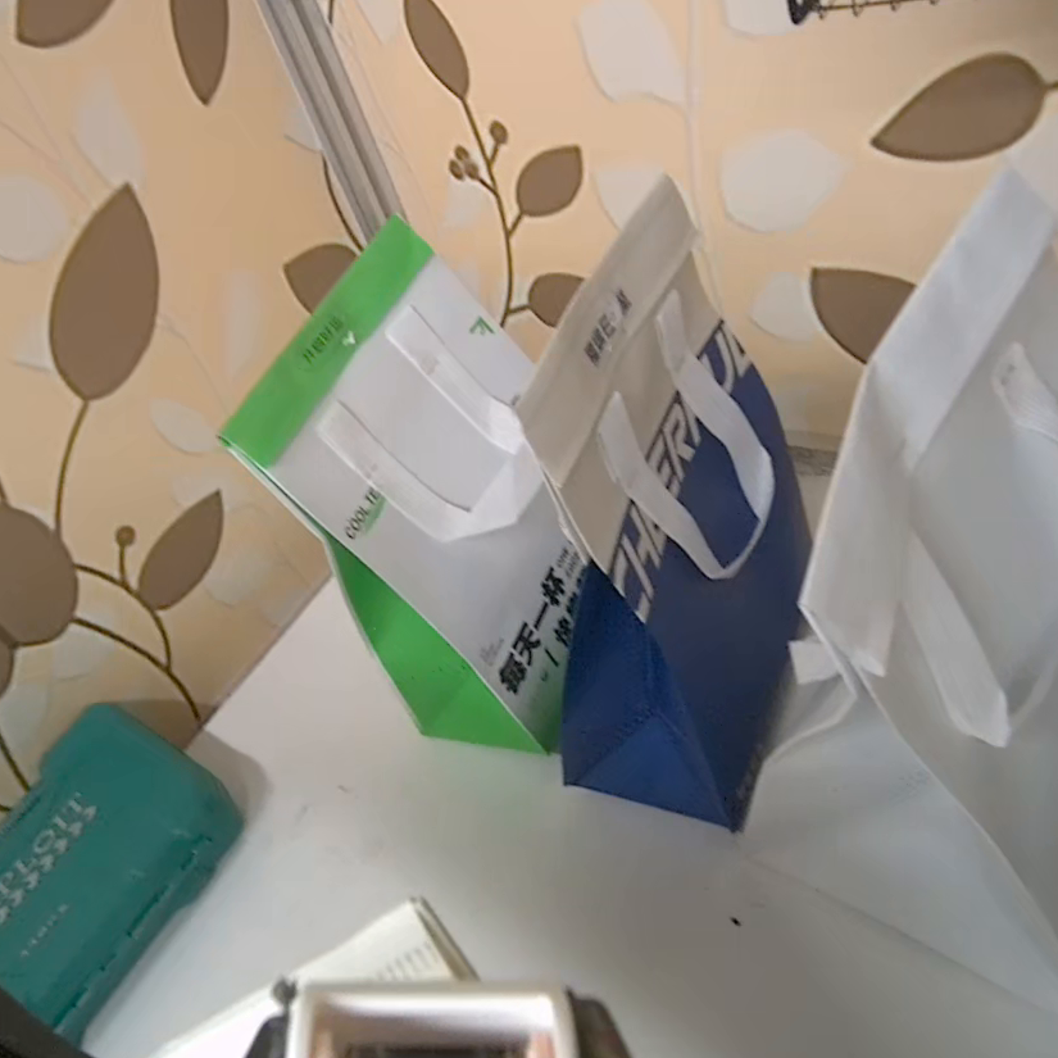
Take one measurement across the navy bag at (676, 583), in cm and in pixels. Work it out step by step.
Real span ~ 30.0 cm
Endpoints: (632, 217), (705, 819)
Span in pixels = sqrt((705 - 632)**2 + (819 - 217)**2) = 606 px
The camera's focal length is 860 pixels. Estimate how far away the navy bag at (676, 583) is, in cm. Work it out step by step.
Distance from the camera = focal length * real span / span in pixels = 860 * 30.0 / 606 = 42.6 cm
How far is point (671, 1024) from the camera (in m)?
0.429
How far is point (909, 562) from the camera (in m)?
0.302
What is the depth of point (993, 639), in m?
0.316
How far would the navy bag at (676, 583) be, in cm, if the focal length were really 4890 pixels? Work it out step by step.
Distance from the camera = focal length * real span / span in pixels = 4890 * 30.0 / 606 = 242.1 cm
